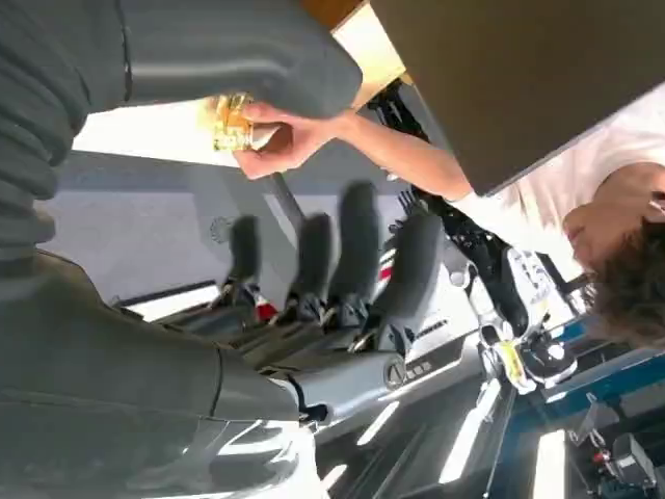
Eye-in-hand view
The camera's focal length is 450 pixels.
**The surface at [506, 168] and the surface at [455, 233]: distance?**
1.87 metres

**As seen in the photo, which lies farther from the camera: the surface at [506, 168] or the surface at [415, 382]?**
The surface at [415, 382]

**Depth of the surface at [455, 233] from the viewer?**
2.06 metres

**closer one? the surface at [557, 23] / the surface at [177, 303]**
The surface at [557, 23]

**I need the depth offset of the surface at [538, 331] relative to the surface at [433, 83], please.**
1.73 metres

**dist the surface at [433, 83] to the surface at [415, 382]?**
7.67 metres

